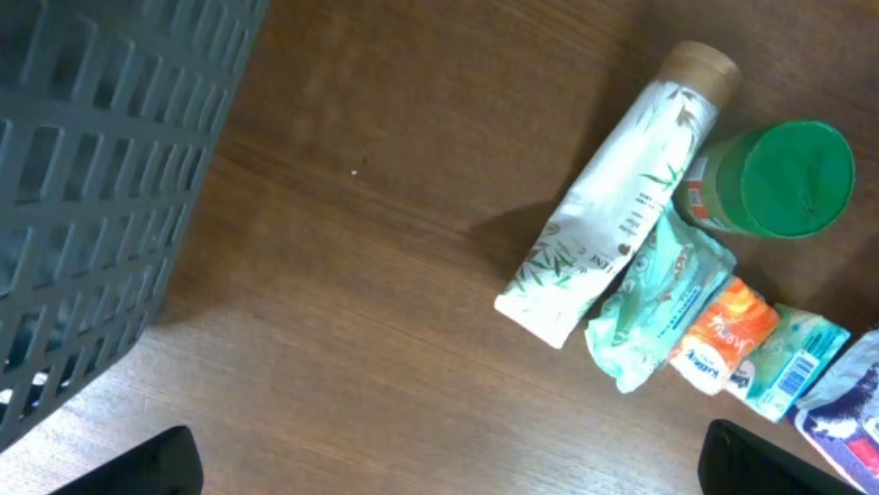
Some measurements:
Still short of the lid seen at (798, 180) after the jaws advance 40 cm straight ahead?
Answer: no
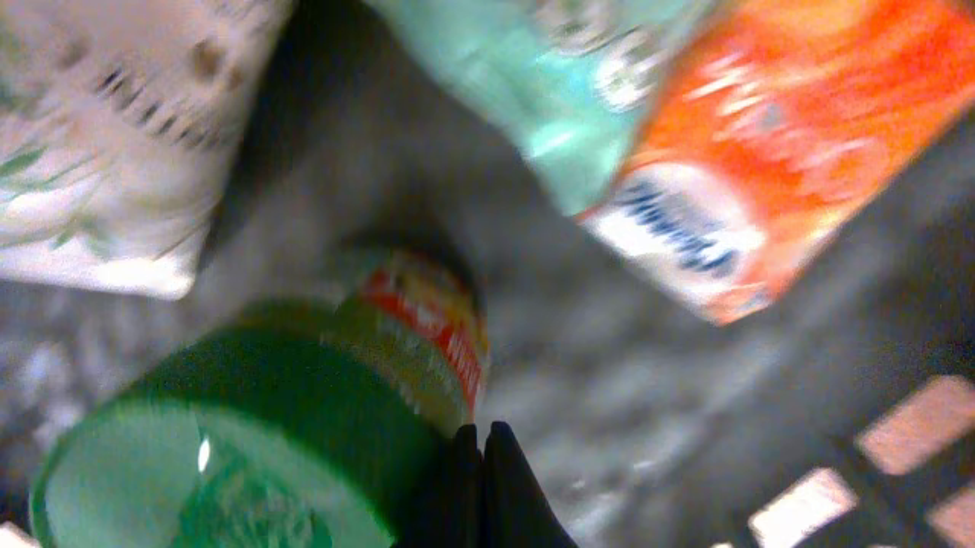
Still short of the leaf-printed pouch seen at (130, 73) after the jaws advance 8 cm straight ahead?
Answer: no
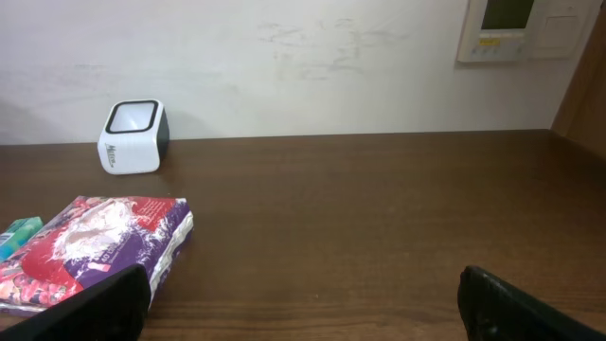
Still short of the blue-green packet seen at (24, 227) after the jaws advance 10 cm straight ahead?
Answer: yes
